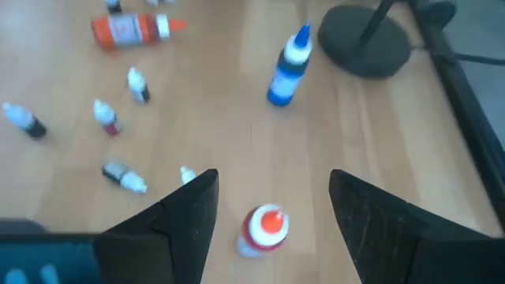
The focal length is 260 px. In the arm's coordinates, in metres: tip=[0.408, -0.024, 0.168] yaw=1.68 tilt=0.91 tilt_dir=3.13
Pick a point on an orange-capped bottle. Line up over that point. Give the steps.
Orange-capped bottle: at (264, 229)
Going straight down, the gripper lands at: (240, 247)
Offset right in the picture ≈ 0.009 m
Offset up in the picture ≈ -0.001 m
Picture right, in the arm's axes = (cos(yaw), sin(yaw)) = (cos(1.68), sin(1.68)) = (-0.109, 0.994)
Picture up, in the arm's axes = (-sin(yaw), cos(yaw)) = (-0.994, -0.109)
Move = offset right * picture right + offset up * picture up = 0.009 * (-0.109, 0.994) + (-0.001) * (-0.994, -0.109) = (0.000, 0.009) m
New position = tip + move = (0.408, -0.024) + (0.000, 0.009) = (0.408, -0.015) m
Distance to move = sqrt(0.000^2 + 0.009^2) = 0.009 m
Lined up before moving (within 0.02 m)? 0.009 < 0.02, so yes
